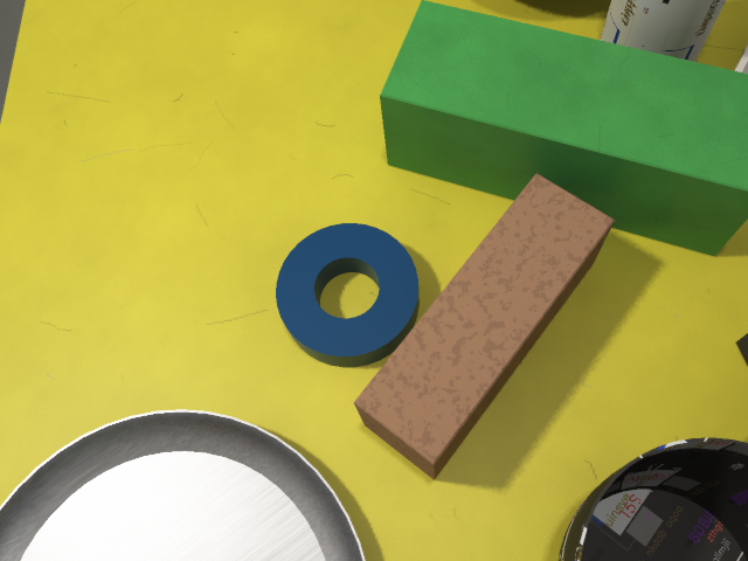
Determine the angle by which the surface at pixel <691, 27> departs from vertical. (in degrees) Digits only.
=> 0
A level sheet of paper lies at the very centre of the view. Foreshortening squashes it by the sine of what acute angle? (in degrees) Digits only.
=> 67
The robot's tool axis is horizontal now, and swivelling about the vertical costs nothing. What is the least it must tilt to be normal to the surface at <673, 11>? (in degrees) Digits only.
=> 0
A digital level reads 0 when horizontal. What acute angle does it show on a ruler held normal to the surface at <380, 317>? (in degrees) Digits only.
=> 90
